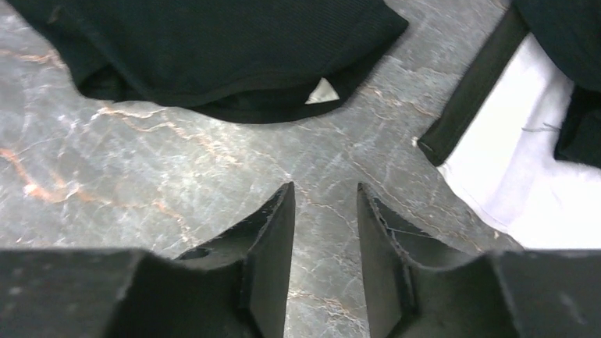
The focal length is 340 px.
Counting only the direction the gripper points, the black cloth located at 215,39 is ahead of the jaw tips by 85 mm.
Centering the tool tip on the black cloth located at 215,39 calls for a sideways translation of 62 mm left.
